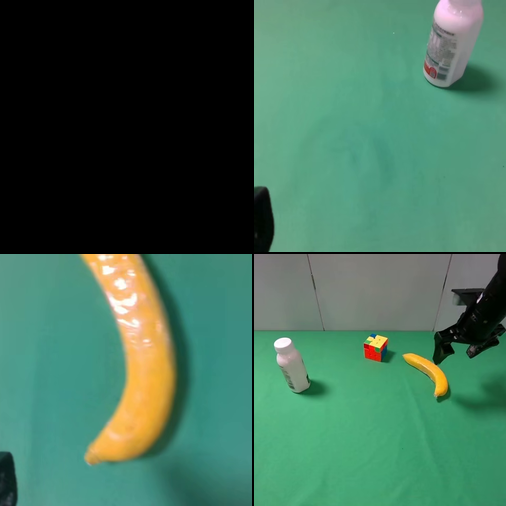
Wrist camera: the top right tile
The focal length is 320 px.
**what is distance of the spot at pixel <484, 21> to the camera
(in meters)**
around 0.529 m

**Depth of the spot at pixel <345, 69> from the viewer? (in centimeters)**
around 46.3 cm

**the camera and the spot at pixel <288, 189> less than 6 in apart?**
no

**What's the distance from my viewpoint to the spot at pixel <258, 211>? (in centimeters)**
around 10.0 cm

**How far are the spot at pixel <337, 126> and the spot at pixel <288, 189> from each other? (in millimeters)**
around 98 mm

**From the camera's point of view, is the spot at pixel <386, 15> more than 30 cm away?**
yes

